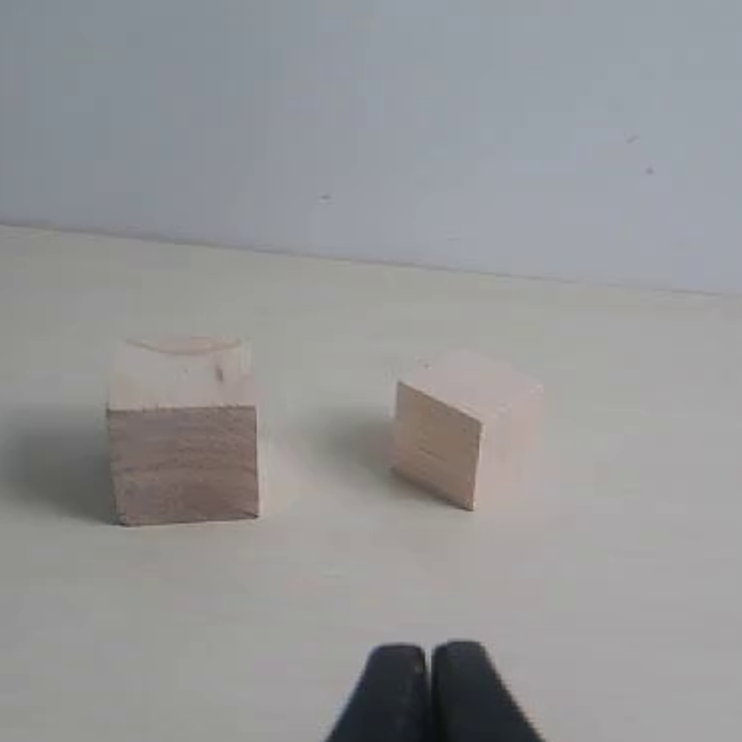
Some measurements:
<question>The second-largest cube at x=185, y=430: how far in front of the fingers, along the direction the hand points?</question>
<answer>282 millimetres.</answer>
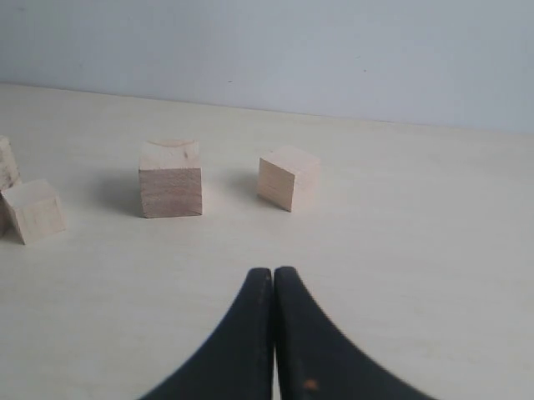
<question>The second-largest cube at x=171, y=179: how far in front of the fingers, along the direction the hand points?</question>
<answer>282 millimetres.</answer>
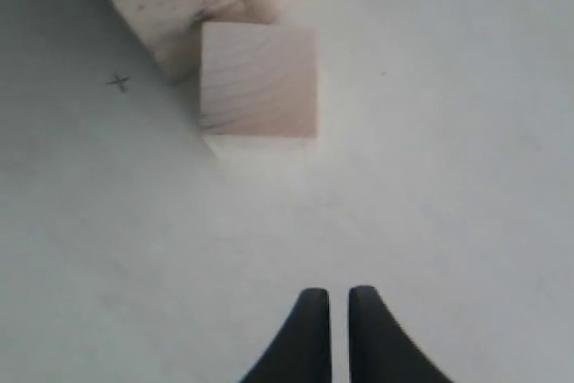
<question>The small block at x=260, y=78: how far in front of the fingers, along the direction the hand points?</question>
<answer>73 millimetres.</answer>
